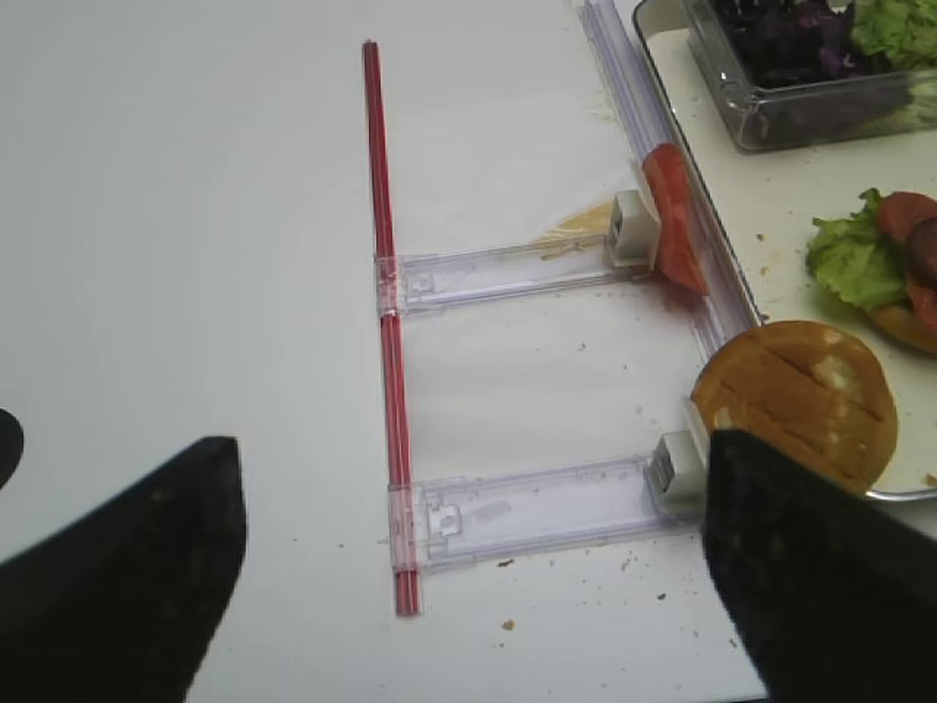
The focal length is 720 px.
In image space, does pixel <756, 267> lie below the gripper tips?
no
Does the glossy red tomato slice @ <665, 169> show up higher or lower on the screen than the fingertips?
higher
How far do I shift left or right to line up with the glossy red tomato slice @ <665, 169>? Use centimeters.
9.3 centimeters right
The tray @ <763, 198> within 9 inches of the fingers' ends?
no
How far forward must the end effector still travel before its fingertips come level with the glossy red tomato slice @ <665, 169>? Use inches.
9.3 inches
